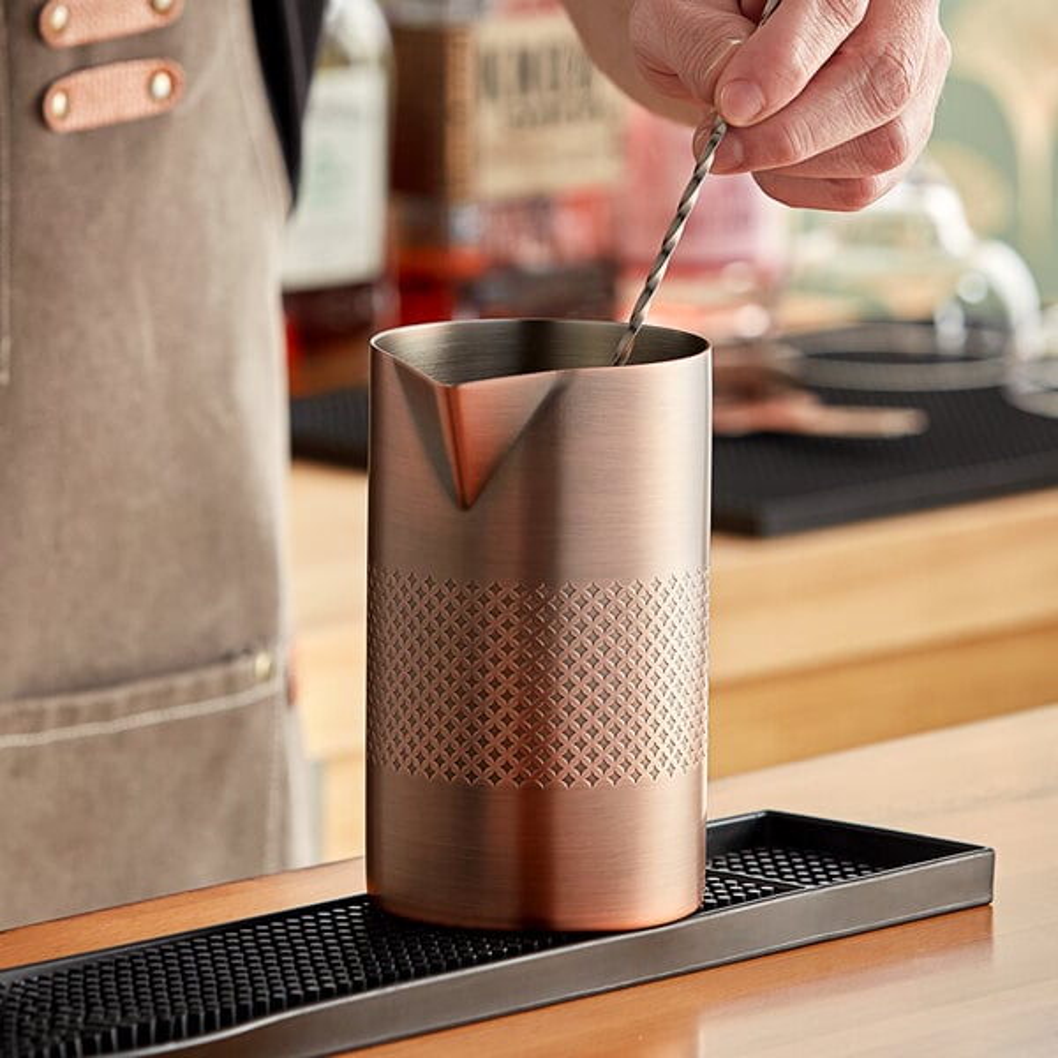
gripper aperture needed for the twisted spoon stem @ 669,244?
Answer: 0.4 centimetres
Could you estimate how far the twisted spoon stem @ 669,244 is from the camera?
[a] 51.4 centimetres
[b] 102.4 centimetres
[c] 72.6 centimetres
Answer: [b] 102.4 centimetres
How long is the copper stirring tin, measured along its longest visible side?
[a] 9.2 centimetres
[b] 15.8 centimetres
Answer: [b] 15.8 centimetres
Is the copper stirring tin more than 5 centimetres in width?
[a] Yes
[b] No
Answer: [a] Yes
